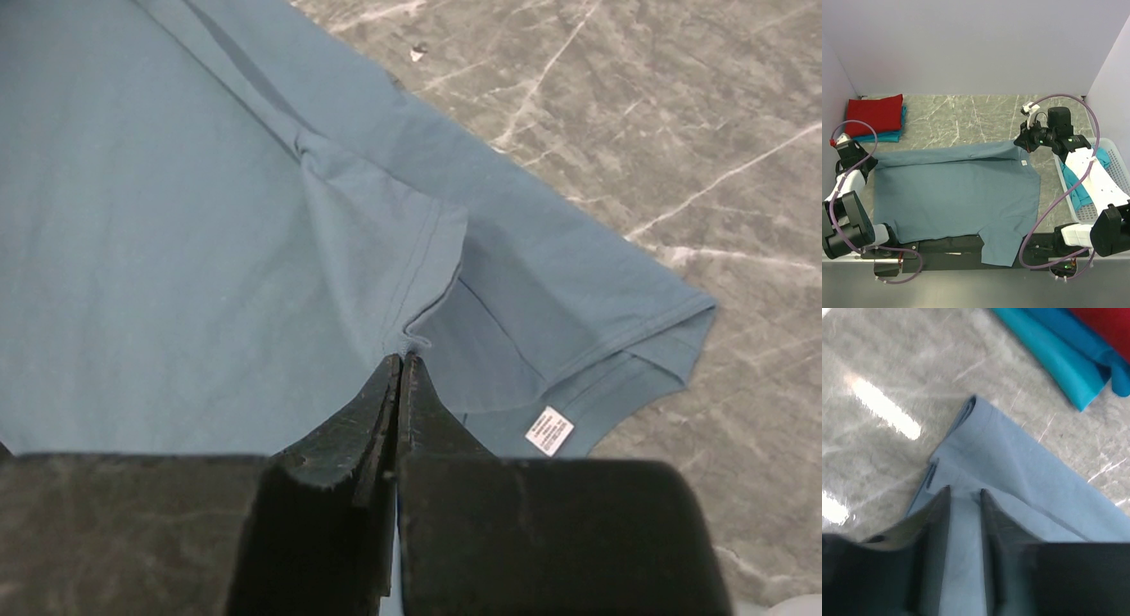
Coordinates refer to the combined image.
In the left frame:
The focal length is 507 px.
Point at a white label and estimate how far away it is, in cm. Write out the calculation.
Pixel: (550, 430)
Edge pixels: (538, 447), (561, 416)
Size in the image = √((561 − 538)² + (447 − 416)²) = 39 px
Physical size ≈ 2.5 cm
Depth = focal length × physical size / size in the image = 507 × 2.5 / 39 = 32.5 cm
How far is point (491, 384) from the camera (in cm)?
32.0
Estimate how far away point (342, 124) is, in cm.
37.1
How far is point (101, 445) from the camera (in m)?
0.368
